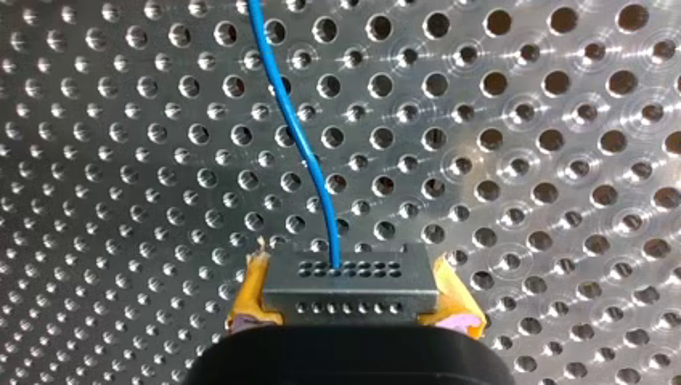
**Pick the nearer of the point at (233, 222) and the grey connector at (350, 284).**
The grey connector at (350, 284).

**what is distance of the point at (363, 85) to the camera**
Roughly 182 mm.

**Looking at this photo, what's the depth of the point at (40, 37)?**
Roughly 209 mm.

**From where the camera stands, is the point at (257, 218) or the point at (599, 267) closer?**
The point at (599, 267).

